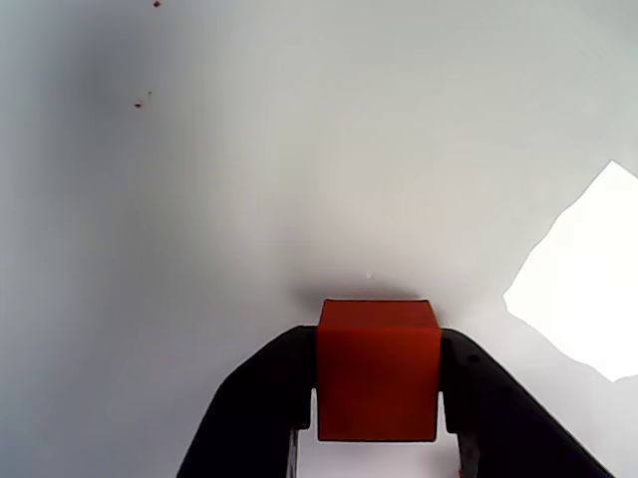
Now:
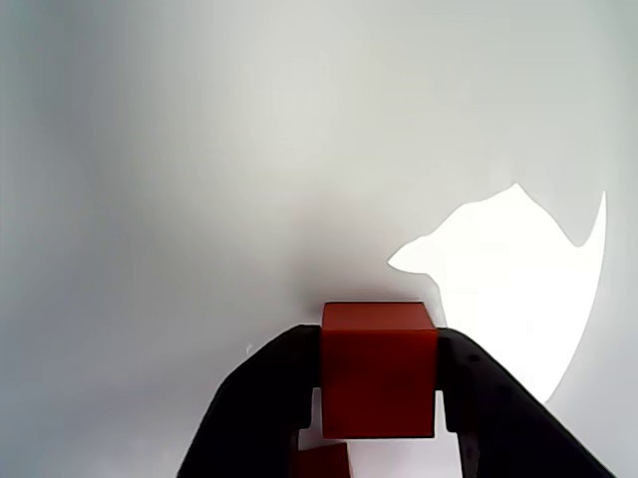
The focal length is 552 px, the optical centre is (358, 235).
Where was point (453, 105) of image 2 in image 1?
[573, 207]
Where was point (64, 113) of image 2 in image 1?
[176, 308]
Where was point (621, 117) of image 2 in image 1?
out of view
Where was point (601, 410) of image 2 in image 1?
out of view
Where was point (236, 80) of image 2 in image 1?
[355, 240]
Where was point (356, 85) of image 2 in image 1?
[478, 214]
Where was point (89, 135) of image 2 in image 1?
[214, 327]
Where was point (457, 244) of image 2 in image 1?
[598, 339]
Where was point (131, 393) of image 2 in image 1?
out of view
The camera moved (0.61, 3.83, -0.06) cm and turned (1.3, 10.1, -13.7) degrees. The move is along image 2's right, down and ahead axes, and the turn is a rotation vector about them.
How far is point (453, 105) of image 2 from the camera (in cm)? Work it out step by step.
Match in image 1: (573, 207)
Lens distortion: too large to triangulate
Estimated depth ≈ 13.2 cm
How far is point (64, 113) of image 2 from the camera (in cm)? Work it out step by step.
Match in image 1: (176, 308)
Lens distortion: too large to triangulate
Estimated depth ≈ 11.8 cm
